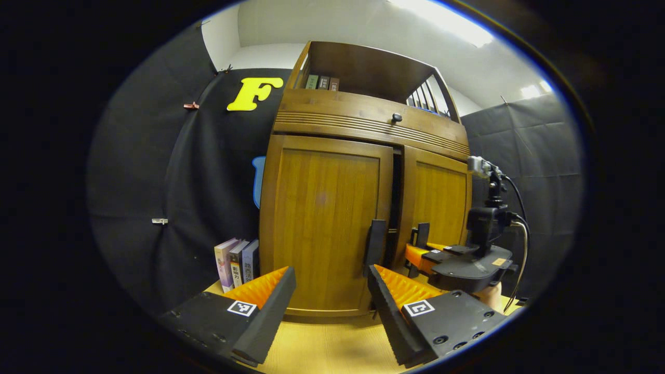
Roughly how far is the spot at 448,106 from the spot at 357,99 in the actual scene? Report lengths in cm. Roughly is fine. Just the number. 41
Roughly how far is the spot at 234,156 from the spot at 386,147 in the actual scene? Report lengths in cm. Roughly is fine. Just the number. 73
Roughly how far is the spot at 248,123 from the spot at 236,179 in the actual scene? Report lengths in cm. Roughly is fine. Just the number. 35
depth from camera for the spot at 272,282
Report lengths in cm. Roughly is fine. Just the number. 11
